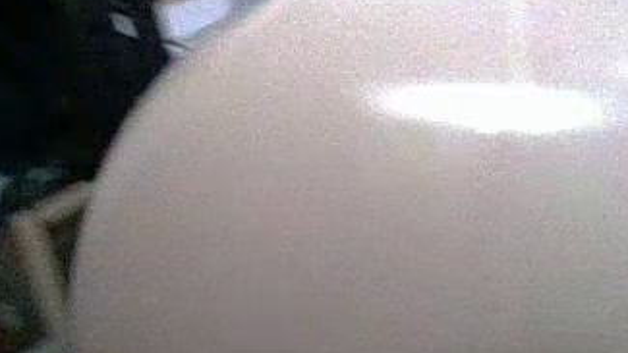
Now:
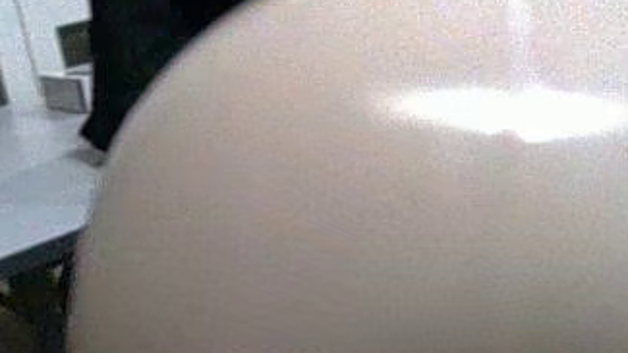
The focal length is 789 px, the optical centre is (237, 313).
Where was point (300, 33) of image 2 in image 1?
moved
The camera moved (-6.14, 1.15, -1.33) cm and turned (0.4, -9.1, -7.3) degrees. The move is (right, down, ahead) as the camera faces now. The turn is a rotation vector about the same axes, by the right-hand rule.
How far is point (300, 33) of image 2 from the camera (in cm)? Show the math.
Same point in image 1: it moved, so can't triangulate
Depth by eye ≈ 8.2 cm
